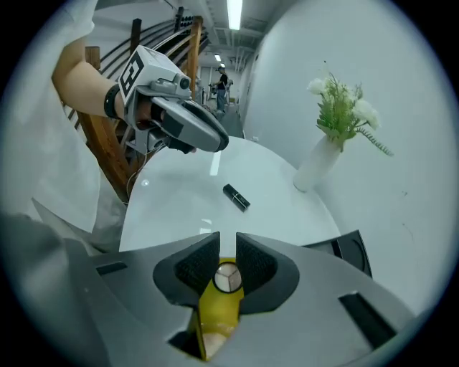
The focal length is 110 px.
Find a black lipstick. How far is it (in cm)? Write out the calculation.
Location: (236, 198)
Endpoints: (224, 186), (247, 208)
Apparent span = sqrt((247 - 224)^2 + (208 - 186)^2) = 32 px
Actual span: about 7.3 cm
Depth = focal length * actual span / apparent span = 110 * 7.3 / 32 = 25.1 cm
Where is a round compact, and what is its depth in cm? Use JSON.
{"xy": [228, 279], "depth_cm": 13.0}
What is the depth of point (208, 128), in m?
0.120
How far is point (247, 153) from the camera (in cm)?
40.7
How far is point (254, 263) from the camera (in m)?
0.074
